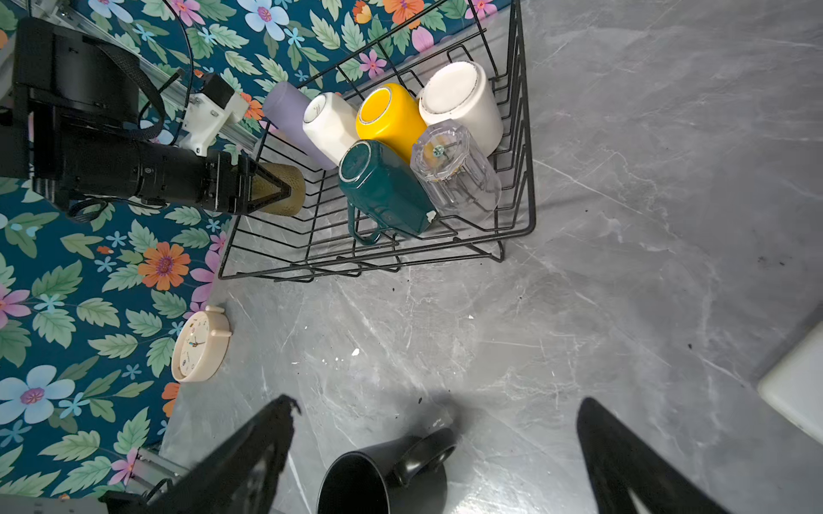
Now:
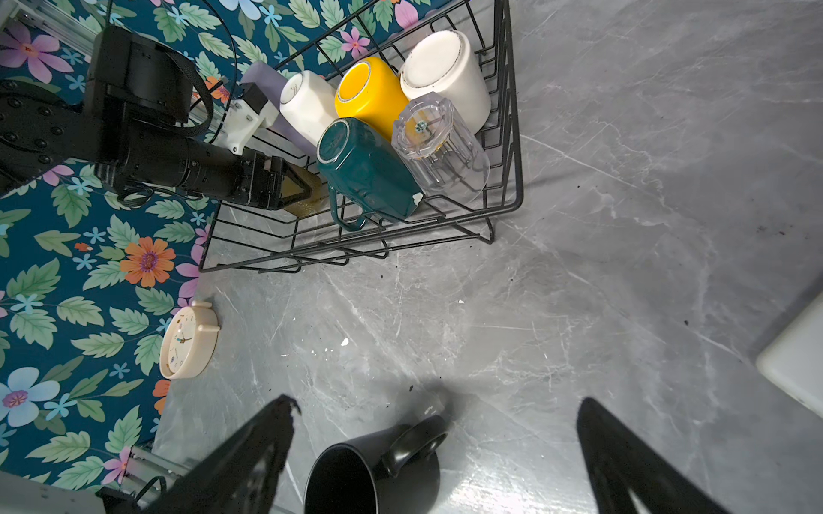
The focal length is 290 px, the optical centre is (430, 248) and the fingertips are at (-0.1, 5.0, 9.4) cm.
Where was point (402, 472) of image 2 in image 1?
[412, 482]
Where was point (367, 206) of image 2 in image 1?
[383, 222]
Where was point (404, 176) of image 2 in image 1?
[419, 195]
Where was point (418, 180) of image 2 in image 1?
[433, 200]
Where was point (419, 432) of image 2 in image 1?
[428, 444]
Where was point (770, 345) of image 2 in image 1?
[770, 371]
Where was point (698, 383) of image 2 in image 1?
[702, 406]
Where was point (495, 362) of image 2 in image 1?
[503, 377]
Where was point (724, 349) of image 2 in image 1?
[727, 373]
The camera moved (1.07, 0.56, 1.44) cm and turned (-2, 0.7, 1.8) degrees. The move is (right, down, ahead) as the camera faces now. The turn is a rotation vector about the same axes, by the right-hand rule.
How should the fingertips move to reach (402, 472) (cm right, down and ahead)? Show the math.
In image 1: (412, 482)
Lens distortion: small
With the camera's turn undone = (412, 482) rotated by (2, -0.7, -1.8) degrees = (416, 466)
Disparity in x = 416 - 402 = 14 px
Pixels from centre = 416 - 430 = -14 px
Depth = (focal length × move right - pixels from centre × move ahead) / disparity = (290 × 1.07 - (-14) × 1.44) / 14 = (310.3 - (-20.16)) / 14 = 330.46 / 14 = 23.6 cm
Right of the camera ≈ -2.4 cm
Down from the camera ≈ 17.2 cm
Offset = (right, down, depth) - fingertips = (-2.4, 17.2, 23.6) - (-0.1, 5.0, 9.4) = (-2.3, 12.2, 14.2) cm
Between the fingers? no
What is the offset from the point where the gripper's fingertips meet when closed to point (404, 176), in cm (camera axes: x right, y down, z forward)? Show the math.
In image 1: (419, 195)
Lens distortion: small
With the camera's turn undone = (419, 195) rotated by (2, -0.7, -1.8) degrees = (414, 185)
Disparity in x = 414 - 404 = 10 px
Pixels from centre = 414 - 430 = -16 px
Depth = (focal length × move right - pixels from centre × move ahead) / disparity = (290 × 1.07 - (-16) × 1.44) / 10 = (310.3 - (-23.04)) / 10 = 333.34 / 10 = 33.3 cm
Right of the camera ≈ -3.0 cm
Down from the camera ≈ -7.7 cm
Offset = (right, down, depth) - fingertips = (-3.0, -7.7, 33.3) - (-0.1, 5.0, 9.4) = (-2.9, -12.7, 23.9) cm
Between the fingers? no
